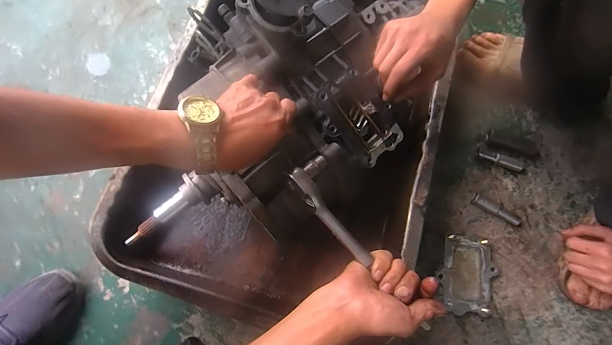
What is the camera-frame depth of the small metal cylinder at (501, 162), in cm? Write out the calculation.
Edge pixels: (477, 152), (524, 168)
True size across the view ≈ 8.8 cm
Size in pixels = √((524 - 477)² + (168 - 152)²) = 50 px
Focal length ≈ 310 px
Distance = focal length · true size / size in pixels = 310 · 8.8 / 50 = 54.6 cm
